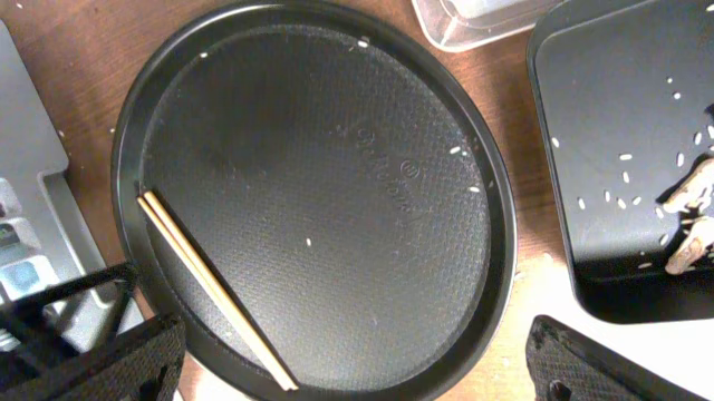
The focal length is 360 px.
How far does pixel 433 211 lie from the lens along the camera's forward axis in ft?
0.879

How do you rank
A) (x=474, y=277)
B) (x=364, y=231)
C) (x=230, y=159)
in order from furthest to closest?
1. (x=230, y=159)
2. (x=364, y=231)
3. (x=474, y=277)

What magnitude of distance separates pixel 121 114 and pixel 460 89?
0.955 ft

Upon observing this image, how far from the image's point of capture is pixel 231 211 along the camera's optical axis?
1.079 ft

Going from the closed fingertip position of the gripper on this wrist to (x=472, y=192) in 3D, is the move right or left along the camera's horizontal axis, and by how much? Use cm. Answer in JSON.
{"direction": "right", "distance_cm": 8.4}

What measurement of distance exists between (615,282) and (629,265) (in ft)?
0.047

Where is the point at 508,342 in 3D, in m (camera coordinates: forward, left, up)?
(0.280, -0.120, -0.112)

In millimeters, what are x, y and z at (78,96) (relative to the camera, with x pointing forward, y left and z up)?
(360, 276, 104)

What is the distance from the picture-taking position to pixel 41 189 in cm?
33.8

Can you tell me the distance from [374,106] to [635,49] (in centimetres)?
16.0

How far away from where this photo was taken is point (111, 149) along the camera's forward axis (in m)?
0.364

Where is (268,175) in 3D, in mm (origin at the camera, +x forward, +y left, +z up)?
(306, 72, 20)

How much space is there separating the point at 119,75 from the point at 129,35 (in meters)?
0.039

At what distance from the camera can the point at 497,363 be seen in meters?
0.287

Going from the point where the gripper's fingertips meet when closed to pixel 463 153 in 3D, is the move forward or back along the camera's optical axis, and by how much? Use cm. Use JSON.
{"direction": "forward", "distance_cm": 15.6}

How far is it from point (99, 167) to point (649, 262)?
19.06 inches

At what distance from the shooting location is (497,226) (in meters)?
0.251

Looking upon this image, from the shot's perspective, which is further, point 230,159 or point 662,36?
point 230,159

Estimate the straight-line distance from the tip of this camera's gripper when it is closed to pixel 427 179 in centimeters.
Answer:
18.4

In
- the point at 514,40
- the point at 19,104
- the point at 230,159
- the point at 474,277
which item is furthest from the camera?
the point at 19,104

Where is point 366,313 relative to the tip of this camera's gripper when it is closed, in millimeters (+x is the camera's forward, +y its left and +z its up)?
(214, -11, -63)

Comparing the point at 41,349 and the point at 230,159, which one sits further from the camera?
the point at 230,159

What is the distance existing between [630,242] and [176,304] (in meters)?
0.405

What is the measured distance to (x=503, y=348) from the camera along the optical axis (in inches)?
11.11

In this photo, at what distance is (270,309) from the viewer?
13.48 inches

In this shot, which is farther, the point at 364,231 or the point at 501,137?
the point at 364,231

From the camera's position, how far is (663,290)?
225 mm
